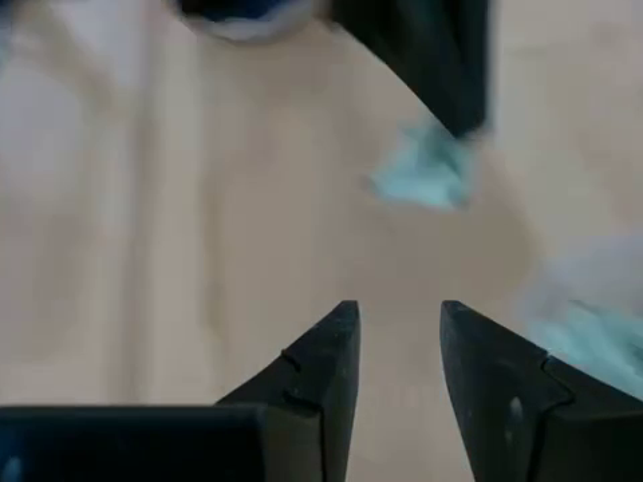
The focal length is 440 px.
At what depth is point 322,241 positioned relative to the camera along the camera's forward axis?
0.266m

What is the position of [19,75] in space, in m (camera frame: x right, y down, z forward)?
(-0.293, -0.161, 0.445)

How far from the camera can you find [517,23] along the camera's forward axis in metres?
0.323

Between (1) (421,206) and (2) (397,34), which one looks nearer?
(2) (397,34)

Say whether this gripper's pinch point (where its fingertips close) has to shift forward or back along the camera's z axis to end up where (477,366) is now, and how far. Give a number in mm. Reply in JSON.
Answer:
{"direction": "back", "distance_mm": 30}

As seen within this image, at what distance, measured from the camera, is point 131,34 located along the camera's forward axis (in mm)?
438

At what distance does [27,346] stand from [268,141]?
202 mm

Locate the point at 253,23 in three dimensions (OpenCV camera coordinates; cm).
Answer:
(-5.5, -17.8, 36.0)

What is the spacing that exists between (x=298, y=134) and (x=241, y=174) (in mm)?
50

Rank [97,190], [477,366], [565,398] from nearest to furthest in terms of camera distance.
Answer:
[565,398], [477,366], [97,190]

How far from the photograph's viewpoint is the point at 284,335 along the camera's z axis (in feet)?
0.789

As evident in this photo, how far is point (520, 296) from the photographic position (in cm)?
21.9

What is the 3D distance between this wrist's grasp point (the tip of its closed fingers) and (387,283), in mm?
135

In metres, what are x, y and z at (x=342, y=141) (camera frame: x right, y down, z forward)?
(0.015, -0.070, 0.303)

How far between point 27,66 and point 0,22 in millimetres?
105

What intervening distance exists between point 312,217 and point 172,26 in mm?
282

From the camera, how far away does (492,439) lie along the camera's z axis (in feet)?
0.237

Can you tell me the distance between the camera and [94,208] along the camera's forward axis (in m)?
0.327

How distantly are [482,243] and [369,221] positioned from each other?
0.224 feet

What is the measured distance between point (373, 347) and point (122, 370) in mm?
144

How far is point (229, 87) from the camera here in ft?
1.186

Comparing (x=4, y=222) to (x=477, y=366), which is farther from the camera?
(x=4, y=222)

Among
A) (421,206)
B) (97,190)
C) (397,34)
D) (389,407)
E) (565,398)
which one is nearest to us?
(565,398)

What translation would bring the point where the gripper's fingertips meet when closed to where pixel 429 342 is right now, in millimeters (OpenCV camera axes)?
(36, 33, 111)

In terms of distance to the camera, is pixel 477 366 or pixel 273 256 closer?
pixel 477 366

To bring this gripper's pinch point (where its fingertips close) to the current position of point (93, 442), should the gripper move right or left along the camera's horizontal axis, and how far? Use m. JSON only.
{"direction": "left", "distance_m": 0.038}

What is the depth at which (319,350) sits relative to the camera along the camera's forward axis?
0.077 meters
